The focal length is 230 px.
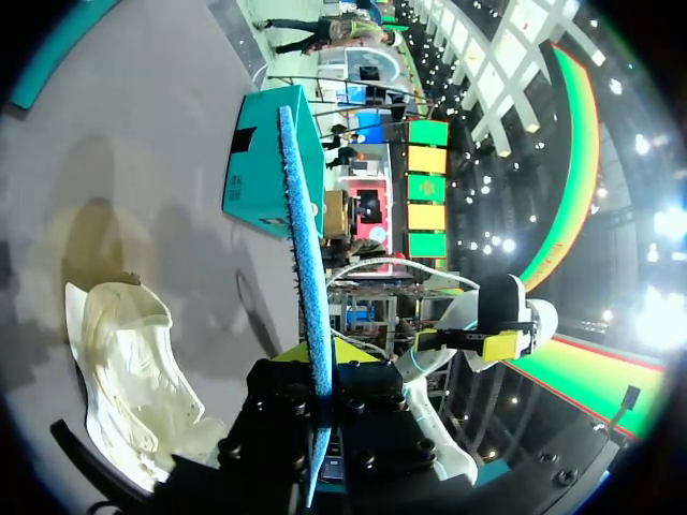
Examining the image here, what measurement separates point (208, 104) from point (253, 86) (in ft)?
0.723

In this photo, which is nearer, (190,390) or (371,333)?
(190,390)

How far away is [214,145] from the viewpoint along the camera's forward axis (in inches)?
13.33

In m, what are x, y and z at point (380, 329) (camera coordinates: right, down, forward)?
(0.497, 0.816, 2.417)

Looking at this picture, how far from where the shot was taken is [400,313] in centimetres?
259.6

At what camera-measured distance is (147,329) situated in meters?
0.141

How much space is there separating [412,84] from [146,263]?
7.684m

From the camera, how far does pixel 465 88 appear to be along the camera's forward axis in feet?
16.602

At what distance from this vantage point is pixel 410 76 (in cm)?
513.6

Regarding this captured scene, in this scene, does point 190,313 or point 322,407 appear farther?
point 190,313

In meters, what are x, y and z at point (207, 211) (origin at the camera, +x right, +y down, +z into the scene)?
(-0.224, -0.079, 0.347)

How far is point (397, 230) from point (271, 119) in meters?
6.793

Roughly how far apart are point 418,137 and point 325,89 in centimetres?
369.6

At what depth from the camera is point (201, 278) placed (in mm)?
332

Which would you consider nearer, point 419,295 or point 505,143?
point 419,295

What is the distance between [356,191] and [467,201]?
3605mm

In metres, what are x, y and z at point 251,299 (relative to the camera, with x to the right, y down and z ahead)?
(-0.208, 0.106, 0.527)

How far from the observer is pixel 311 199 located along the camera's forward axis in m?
0.736

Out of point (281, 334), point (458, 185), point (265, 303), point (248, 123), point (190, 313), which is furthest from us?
point (458, 185)

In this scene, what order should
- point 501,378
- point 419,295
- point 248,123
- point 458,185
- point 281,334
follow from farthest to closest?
point 458,185 > point 501,378 > point 419,295 > point 281,334 > point 248,123

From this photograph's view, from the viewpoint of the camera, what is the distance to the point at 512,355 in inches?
5.62

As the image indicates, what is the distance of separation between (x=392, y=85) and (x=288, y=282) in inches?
266.58

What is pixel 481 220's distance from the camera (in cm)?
570.1
